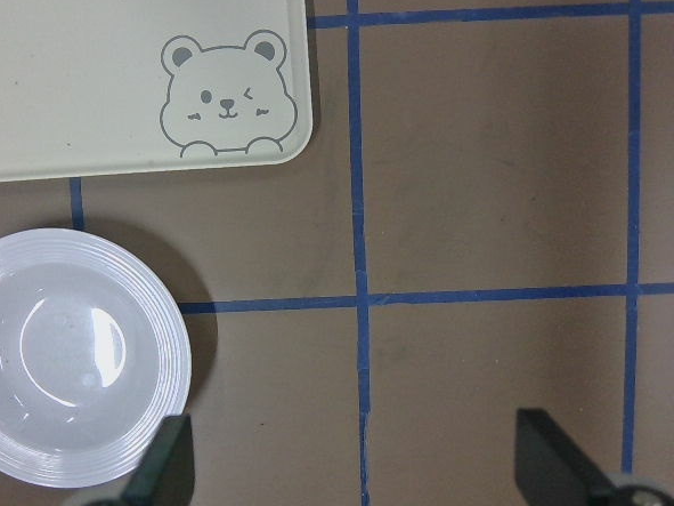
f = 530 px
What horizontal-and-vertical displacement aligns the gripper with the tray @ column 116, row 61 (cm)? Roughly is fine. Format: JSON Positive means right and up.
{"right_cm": -18, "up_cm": 17}

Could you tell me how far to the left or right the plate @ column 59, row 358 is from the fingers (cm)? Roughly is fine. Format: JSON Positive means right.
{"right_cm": -24}

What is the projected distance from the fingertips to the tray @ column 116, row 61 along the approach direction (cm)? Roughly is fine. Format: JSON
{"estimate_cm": 31}

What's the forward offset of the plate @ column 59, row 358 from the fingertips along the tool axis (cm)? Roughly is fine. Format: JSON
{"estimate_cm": 30}

